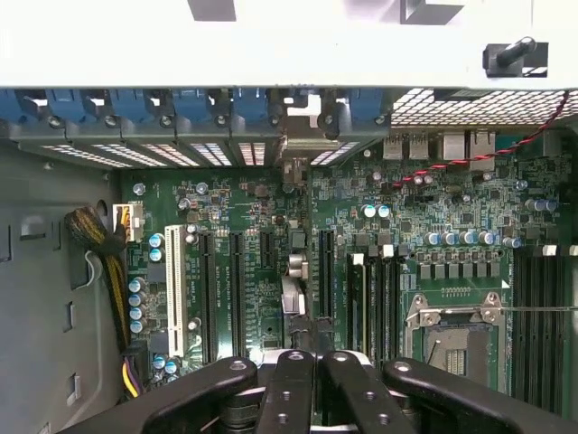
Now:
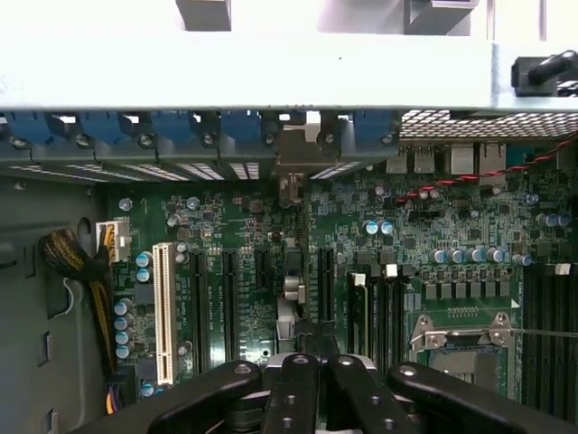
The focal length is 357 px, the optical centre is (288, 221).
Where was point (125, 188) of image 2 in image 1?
[139, 174]
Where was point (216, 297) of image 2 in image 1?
[223, 277]
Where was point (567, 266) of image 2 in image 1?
[553, 247]
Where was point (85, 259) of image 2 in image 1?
[106, 233]
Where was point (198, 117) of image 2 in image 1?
[212, 100]
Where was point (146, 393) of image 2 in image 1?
[158, 366]
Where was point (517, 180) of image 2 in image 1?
[507, 167]
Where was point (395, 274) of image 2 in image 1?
[391, 254]
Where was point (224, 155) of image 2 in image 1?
[235, 134]
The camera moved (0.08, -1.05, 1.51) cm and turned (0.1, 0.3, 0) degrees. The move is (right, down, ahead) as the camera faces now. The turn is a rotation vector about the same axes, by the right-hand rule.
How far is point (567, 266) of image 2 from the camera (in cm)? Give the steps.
In image 1: (553, 247)
Lens distortion: small
Without the rotation = (553, 247) rotated by (-0.1, -0.3, 0) degrees = (550, 248)
Shift in y = 248 − 266 = -18 px
Pixels from centre = 248 − 221 = 27 px
Depth = (focal length × move down − pixels from centre × move ahead) ÷ shift = (357 × (-1.05) − 27 × 1.51) ÷ (-18) = (-374.85 − 40.77) ÷ (-18) = -415.62 ÷ (-18) = 23.1 cm
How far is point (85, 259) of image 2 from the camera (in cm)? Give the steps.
In image 1: (106, 233)
Lens distortion: small
Without the rotation = (106, 233) rotated by (-0.1, -0.3, 0) degrees = (104, 234)
Shift in y = 234 − 259 = -25 px
Pixels from centre = 234 − 221 = 13 px
Depth = (focal length × move down − pixels from centre × move ahead) ÷ shift = (357 × (-1.05) − 13 × 1.51) ÷ (-25) = (-374.85 − 19.63) ÷ (-25) = -394.48 ÷ (-25) = 15.8 cm
